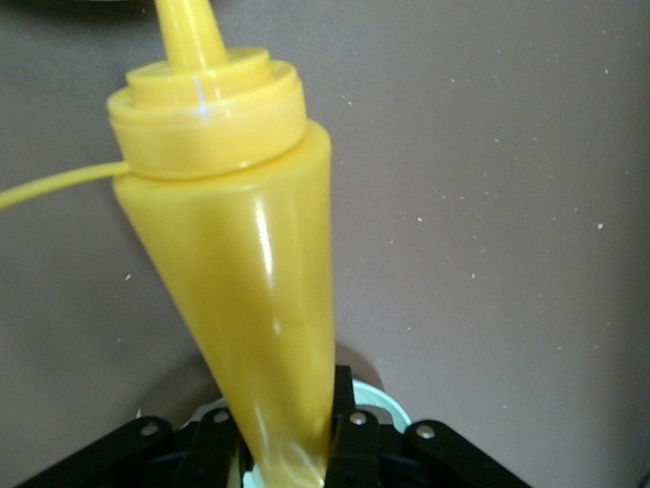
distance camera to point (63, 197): 18.8 cm
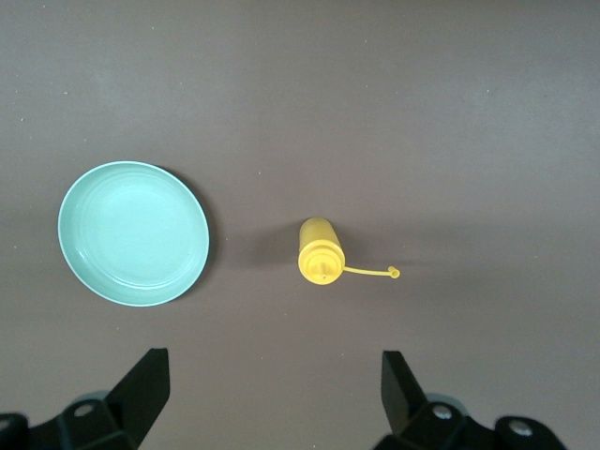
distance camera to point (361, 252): 50.9 cm
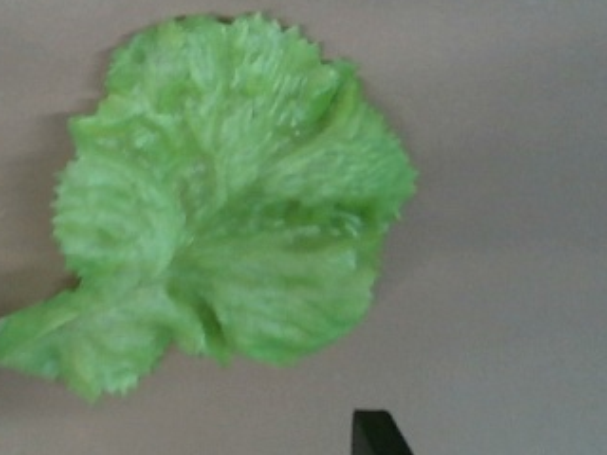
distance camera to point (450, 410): 31.0 cm
